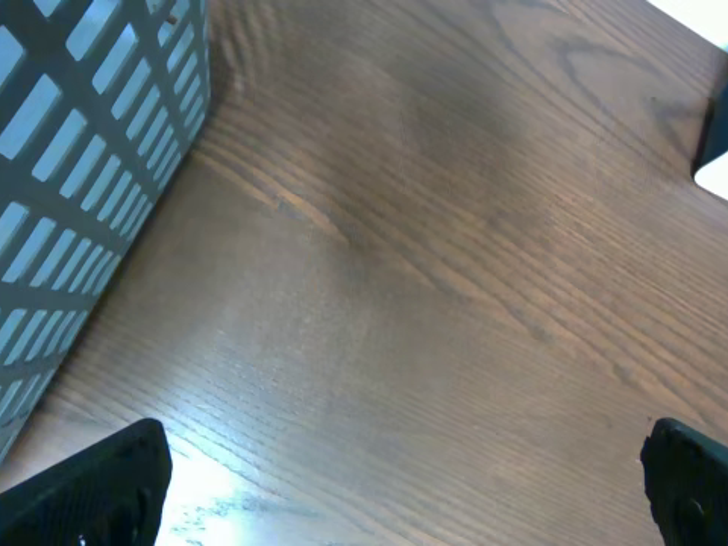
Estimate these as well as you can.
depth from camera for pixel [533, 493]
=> 37.0 centimetres
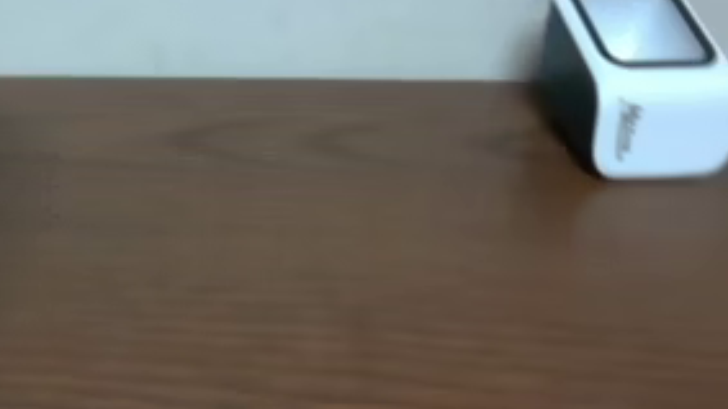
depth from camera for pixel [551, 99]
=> 59.0 centimetres
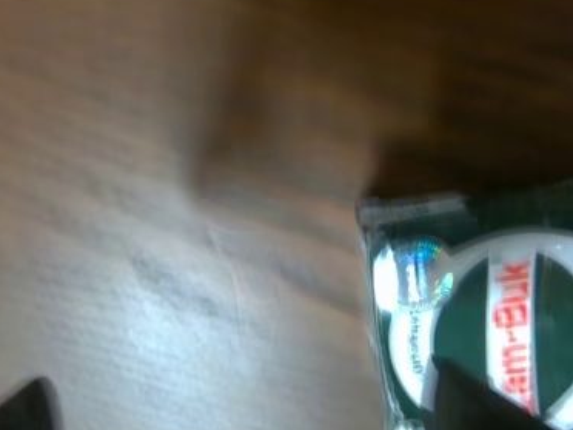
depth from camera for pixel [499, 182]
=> 13.8 centimetres
